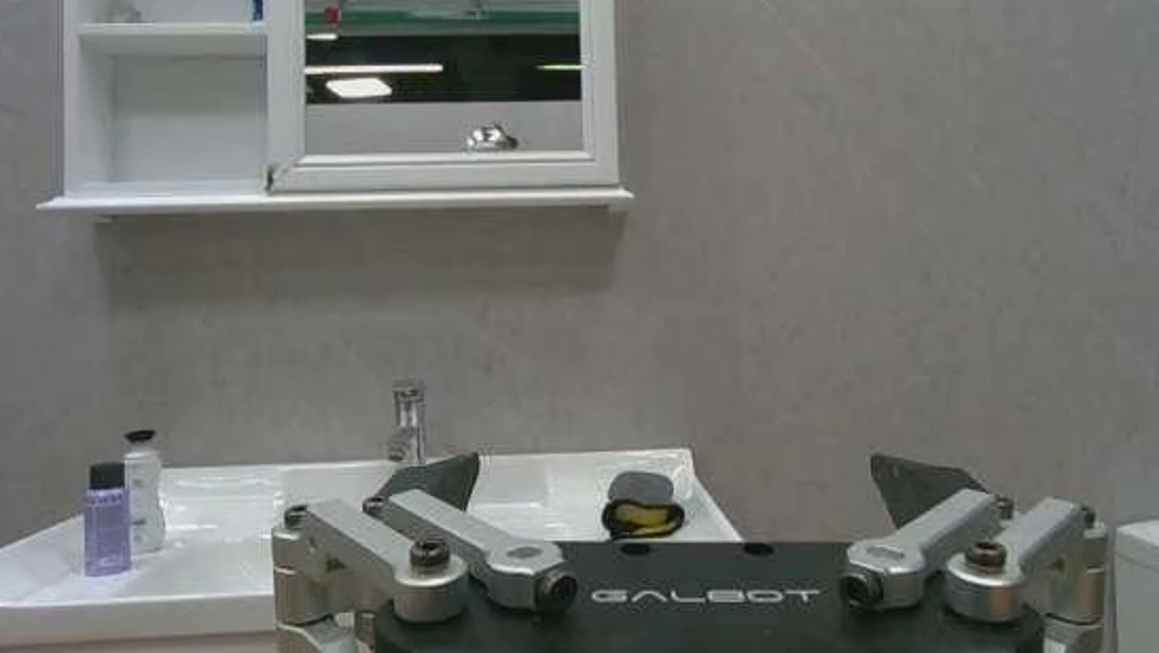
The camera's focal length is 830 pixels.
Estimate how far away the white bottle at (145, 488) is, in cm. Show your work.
Actual span ≈ 14.6 cm
Opposite edges: (140, 430), (151, 551)
Apparent span = √((151 - 140)² + (551 - 430)²) = 121 px
Distance from the camera = focal length × actual span / apparent span = 830 × 14.6 / 121 = 100.1 cm
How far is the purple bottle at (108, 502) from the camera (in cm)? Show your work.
Actual span ≈ 12.6 cm
Opposite edges: (108, 463), (108, 573)
Apparent span = 573 - 463 = 110 px
Distance from the camera = focal length × actual span / apparent span = 830 × 12.6 / 110 = 95.1 cm
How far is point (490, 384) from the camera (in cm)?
125.7
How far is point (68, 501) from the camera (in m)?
1.192
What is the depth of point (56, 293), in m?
1.205
